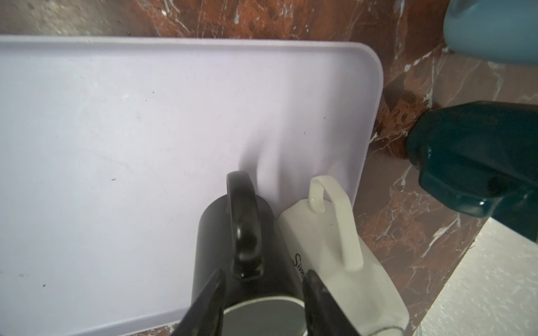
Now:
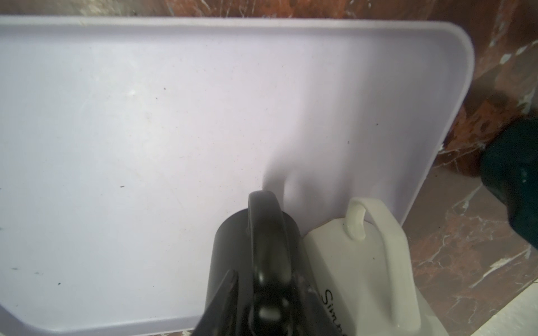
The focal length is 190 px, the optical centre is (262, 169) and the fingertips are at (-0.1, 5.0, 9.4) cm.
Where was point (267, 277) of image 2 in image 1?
[243, 231]
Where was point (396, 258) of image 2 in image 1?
[343, 216]
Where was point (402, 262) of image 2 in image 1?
[347, 218]
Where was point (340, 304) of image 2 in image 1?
[307, 262]
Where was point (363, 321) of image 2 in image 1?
[323, 270]
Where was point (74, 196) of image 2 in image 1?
[66, 192]
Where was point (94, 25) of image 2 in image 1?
[99, 43]
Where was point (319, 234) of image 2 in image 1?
[289, 213]
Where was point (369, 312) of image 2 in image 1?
[328, 263]
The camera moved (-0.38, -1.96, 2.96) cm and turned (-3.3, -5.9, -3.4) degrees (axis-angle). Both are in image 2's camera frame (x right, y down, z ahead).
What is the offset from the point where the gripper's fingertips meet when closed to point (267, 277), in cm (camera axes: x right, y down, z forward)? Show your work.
In image 1: (243, 231)
Lens distortion: small
Without the rotation = (243, 231) rotated by (3.3, 5.9, 3.4) degrees = (260, 218)
Shift in y = 218 − 277 = -59 px
Pixels from centre = 218 − 169 = 49 px
Depth = (focal length × move down − pixels from centre × move ahead) ÷ shift = (190 × (-1.96) − 49 × 2.96) ÷ (-59) = (-372.4 − 145.04) ÷ (-59) = -517.44 ÷ (-59) = 8.8 cm
Right of the camera ≈ 0.3 cm
Down from the camera ≈ 4.7 cm
From the fingertips = (right, down, depth) − fingertips = (0.3, 4.7, 8.8) − (-0.1, 5.0, 9.4) = (0.4, -0.3, -0.6) cm
If I closed now, would that point be between the fingertips? yes
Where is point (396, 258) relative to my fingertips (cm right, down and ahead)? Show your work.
In image 1: (343, 216)
Lens distortion: small
Without the rotation = (343, 216) rotated by (3.3, 5.9, 3.4) degrees = (363, 212)
Shift in y = 212 − 258 = -46 px
Pixels from centre = 212 − 169 = 43 px
Depth = (focal length × move down − pixels from centre × move ahead) ÷ shift = (190 × (-1.96) − 43 × 2.96) ÷ (-46) = (-372.4 − 127.28) ÷ (-46) = -499.68 ÷ (-46) = 10.9 cm
Right of the camera ≈ 7.8 cm
Down from the camera ≈ 4.8 cm
From the fingertips = (right, down, depth) − fingertips = (7.8, 4.8, 10.9) − (-0.1, 5.0, 9.4) = (7.9, -0.2, 1.5) cm
If I closed now, would that point be between the fingertips? no
